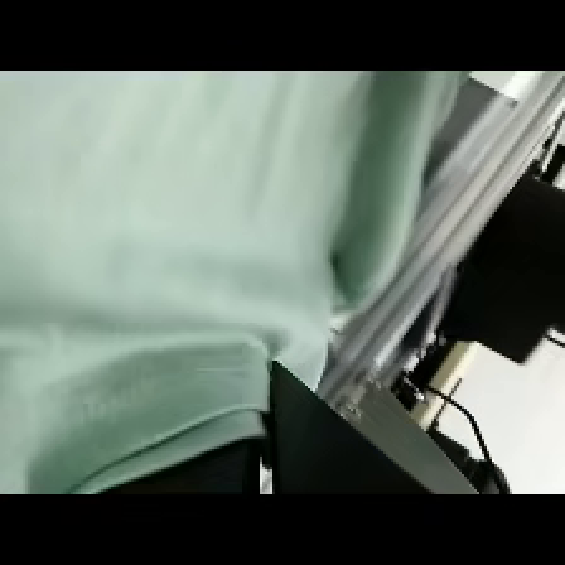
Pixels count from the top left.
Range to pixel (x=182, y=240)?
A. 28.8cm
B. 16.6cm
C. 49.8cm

B

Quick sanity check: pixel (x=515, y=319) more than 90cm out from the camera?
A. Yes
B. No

B

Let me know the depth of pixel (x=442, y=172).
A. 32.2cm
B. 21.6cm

A

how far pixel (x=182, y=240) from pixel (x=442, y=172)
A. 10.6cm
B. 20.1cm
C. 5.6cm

B

